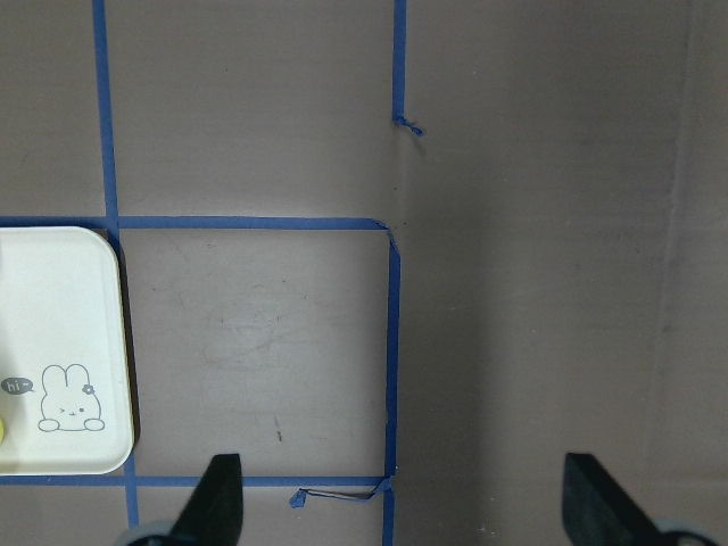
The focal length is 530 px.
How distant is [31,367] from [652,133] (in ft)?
1.891

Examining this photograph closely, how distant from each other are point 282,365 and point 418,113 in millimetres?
249

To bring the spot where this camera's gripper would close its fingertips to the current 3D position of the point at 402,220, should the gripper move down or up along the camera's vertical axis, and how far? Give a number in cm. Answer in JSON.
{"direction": "up", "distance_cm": 10.5}

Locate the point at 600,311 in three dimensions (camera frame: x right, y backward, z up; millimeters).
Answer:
(208, -471, -32)

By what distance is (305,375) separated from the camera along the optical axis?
1.562 feet

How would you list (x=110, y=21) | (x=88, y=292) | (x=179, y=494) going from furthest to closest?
(x=179, y=494) → (x=88, y=292) → (x=110, y=21)

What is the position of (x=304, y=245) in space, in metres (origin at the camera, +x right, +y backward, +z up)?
(-0.054, -0.455, 0.026)

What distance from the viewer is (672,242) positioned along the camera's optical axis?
0.461 meters

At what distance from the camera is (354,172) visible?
44.5 centimetres

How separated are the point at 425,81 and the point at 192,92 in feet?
0.627

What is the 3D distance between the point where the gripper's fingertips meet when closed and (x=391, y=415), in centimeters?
33.2

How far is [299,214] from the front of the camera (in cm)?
45.1

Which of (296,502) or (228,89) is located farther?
(296,502)

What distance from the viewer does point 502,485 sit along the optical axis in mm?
499

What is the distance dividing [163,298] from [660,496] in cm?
50.0

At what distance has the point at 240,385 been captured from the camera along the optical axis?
0.476 m

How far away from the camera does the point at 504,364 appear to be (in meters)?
0.478

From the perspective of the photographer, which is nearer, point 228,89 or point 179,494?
point 228,89

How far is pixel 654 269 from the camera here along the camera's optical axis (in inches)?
18.31

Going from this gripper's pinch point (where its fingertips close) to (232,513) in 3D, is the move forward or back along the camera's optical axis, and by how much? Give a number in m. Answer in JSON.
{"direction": "back", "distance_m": 0.025}

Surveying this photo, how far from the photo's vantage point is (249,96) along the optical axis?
0.433m

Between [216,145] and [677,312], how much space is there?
42.9cm

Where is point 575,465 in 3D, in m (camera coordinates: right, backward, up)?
(0.055, -0.139, -0.050)

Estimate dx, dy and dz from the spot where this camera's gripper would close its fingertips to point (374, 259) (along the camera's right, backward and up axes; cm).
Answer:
(-0.5, -29.9, 7.1)

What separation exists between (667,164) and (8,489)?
66.2 centimetres

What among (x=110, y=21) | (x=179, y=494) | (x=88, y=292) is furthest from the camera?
(x=179, y=494)

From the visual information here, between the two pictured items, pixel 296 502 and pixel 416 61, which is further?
pixel 296 502
